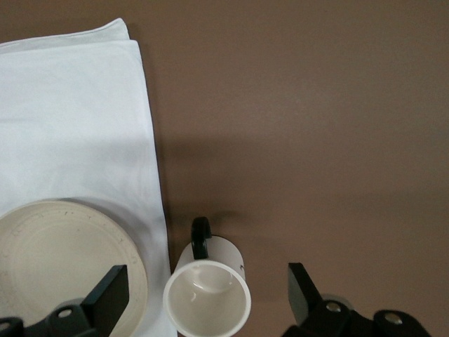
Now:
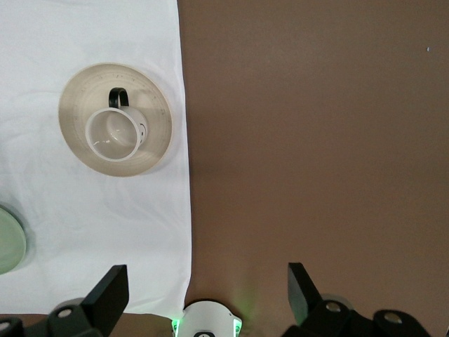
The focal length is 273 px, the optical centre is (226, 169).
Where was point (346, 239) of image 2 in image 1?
out of view
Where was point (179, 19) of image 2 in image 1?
[149, 132]
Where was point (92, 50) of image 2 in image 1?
[29, 179]
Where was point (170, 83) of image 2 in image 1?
[140, 218]
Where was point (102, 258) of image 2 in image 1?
out of view
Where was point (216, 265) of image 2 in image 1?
out of view
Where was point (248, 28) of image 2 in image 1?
[249, 138]
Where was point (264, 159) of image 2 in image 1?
[287, 317]
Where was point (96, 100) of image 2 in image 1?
[36, 247]
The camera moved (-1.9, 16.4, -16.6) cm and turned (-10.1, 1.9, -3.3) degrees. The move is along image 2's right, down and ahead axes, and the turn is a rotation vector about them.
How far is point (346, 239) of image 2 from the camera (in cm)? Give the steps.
Same point in image 1: out of view, so can't triangulate
Depth ~ 64.0 cm
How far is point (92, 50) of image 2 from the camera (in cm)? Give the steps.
Same point in image 1: (29, 179)
Lens distortion: small
Corrected for the turn = (29, 179) rotated by (10.1, -1.9, 3.3) degrees = (13, 118)
Disparity in x = 13 - 92 = -79 px
Pixels from centre = 13 - 226 = -213 px
Depth = (focal length * move right - pixels from centre * move ahead) / disparity = (273 * (-1.9) - (-213) * (-16.6)) / (-79) = (-518.7 - 3535.8) / (-79) = -4054.5 / (-79) = 51.3 cm
